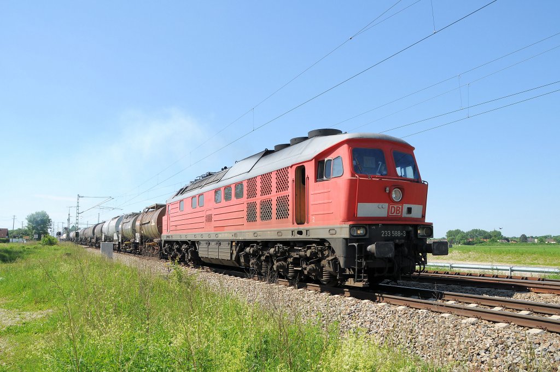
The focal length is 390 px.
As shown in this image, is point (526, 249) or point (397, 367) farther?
point (526, 249)

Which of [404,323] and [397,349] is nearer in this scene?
[397,349]

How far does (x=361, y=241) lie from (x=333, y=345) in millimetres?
3980

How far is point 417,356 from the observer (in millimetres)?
4980

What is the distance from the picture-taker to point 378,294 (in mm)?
8727

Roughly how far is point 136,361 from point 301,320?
329cm

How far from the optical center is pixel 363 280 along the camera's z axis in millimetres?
8828

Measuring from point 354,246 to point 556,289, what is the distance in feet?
16.4

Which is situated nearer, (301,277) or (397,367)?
(397,367)

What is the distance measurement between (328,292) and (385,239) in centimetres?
197

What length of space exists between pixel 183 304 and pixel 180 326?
2.40 metres

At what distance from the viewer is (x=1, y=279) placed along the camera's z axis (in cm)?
1484

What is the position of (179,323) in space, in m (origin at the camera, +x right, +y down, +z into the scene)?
(-1.36, 1.86, 5.21)

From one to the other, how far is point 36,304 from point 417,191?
10.8 m

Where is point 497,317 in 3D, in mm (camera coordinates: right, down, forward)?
(3653, 2196, 6473)

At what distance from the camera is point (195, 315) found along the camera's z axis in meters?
6.01

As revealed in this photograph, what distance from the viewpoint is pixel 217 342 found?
4.75 metres

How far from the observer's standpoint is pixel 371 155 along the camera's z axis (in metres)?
9.48

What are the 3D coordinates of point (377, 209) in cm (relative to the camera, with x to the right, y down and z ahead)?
(228, 54, 903)

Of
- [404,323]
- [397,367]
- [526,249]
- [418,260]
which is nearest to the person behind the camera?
[397,367]

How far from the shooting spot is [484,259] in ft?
111

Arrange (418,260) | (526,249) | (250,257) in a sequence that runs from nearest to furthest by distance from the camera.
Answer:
(418,260) → (250,257) → (526,249)

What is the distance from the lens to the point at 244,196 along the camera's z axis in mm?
13016
